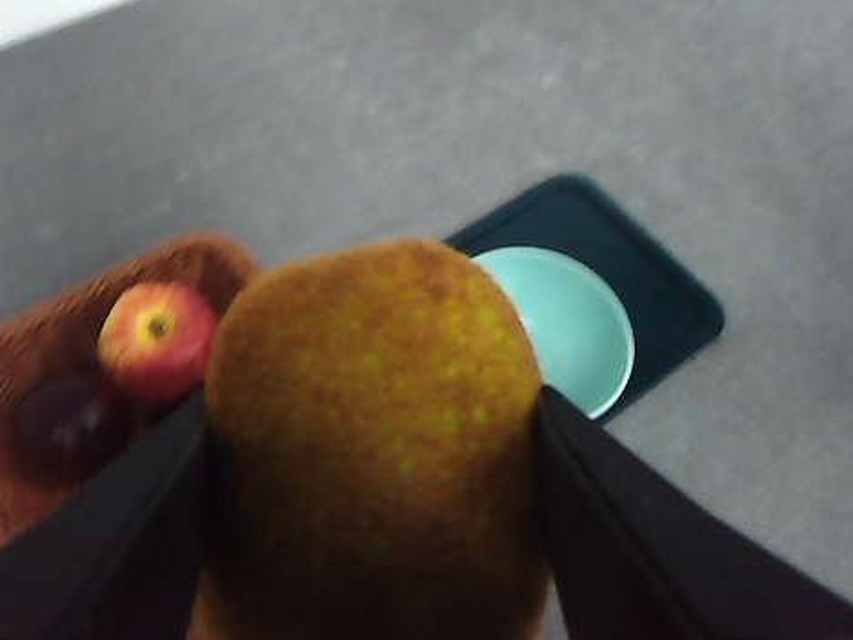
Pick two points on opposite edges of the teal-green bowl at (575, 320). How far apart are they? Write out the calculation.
Actual size ~ 10.9 cm
Opposite edges: (528, 247), (615, 399)
Size in pixels = sqrt((615 - 528)**2 + (399 - 247)**2) = 175 px
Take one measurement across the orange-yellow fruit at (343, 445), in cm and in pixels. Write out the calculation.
Actual size ~ 4.1 cm
Opposite edges: (213, 445), (530, 445)
Size in pixels = 530 - 213 = 317 px
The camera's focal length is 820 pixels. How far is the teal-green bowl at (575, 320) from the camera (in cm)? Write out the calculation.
Depth = focal length * actual size / size in pixels = 820 * 10.9 / 175 = 51.1 cm
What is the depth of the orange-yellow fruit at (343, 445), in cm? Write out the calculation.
Depth = focal length * actual size / size in pixels = 820 * 4.1 / 317 = 10.6 cm
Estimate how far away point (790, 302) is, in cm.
57.8
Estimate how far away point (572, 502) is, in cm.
9.7
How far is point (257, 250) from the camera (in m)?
0.587
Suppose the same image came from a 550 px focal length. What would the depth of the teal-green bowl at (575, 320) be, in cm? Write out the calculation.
Depth = focal length * actual size / size in pixels = 550 * 10.9 / 175 = 34.3 cm
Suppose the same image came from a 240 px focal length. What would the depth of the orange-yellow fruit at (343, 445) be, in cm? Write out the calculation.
Depth = focal length * actual size / size in pixels = 240 * 4.1 / 317 = 3.1 cm
